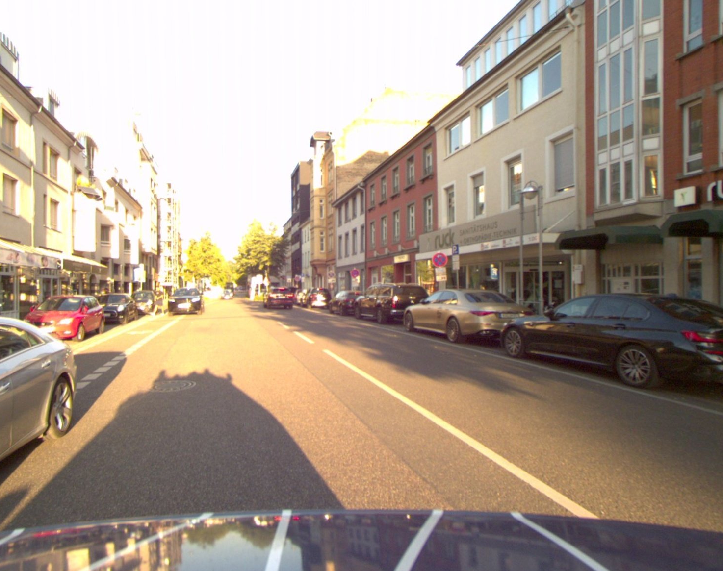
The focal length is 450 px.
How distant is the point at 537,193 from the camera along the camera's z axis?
1385 cm

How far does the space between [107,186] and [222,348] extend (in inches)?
1106

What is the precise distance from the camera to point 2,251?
14.0 metres

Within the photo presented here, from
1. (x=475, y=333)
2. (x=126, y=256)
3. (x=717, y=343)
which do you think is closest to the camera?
(x=717, y=343)

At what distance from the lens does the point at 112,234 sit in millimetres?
31797

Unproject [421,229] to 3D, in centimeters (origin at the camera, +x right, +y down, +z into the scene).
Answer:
(304, -309, 2568)

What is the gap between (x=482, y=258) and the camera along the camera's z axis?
18996 millimetres

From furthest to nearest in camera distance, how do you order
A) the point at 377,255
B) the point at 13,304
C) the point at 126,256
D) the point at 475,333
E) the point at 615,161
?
the point at 126,256, the point at 377,255, the point at 13,304, the point at 615,161, the point at 475,333

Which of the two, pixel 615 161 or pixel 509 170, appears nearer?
pixel 615 161

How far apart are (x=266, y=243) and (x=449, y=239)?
40.3 metres

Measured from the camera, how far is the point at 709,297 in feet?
37.1

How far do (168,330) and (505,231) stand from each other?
12923 millimetres

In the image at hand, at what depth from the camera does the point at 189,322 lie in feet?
65.4

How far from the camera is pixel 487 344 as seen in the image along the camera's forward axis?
13.9m

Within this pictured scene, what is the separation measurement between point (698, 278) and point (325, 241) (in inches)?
1511

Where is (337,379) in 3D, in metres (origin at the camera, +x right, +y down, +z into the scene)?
(-0.48, 1.62, 7.69)

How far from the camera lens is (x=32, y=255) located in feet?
53.6

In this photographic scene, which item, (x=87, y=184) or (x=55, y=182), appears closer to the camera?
(x=55, y=182)

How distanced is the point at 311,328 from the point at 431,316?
5.14m

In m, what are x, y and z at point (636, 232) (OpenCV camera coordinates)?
(6.58, -1.30, 12.30)

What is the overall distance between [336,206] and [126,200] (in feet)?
65.1

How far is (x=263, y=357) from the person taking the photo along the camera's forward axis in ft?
32.3

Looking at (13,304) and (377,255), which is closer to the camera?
(13,304)
